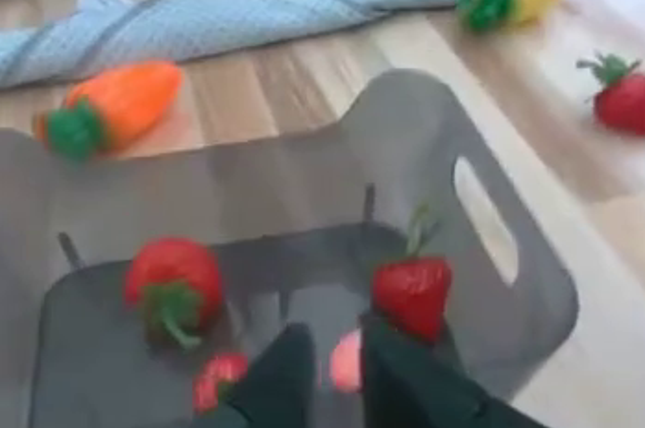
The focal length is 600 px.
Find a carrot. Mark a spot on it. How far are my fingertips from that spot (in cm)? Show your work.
Where the fingertips would meet: at (337, 343), depth ≈ 10.9 cm
Carrot: at (119, 102), depth ≈ 33.2 cm
Forward = object depth − fingertip depth = 33.2 − 10.9 = 22.3 cm
Right of the fingertips ≈ -9.9 cm
Down from the fingertips ≈ -9.6 cm
Straight-line distance = √(forward² + right² + down²) = √(22.3² + (-9.9)² + (-9.6)²) = 26.2 cm
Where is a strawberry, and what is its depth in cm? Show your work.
Location: (623, 100)
Opposite edges: (608, 56), (639, 135)
Span in the image = √((639 − 608)² + (135 − 56)²) = 85 px
Physical span ≈ 4.7 cm
Distance from the camera = focal length × physical span / span in the image = 600 × 4.7 / 85 = 33.2 cm
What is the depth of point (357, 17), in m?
0.416
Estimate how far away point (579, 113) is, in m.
0.347
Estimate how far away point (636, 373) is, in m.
0.236
